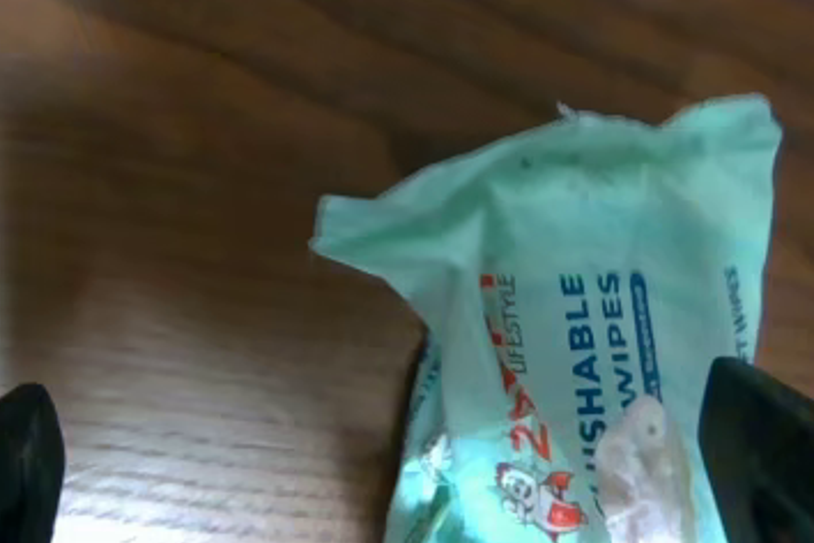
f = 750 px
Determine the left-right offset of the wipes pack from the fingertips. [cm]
right 3.3 centimetres
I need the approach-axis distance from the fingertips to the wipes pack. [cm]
approx. 3.2 centimetres
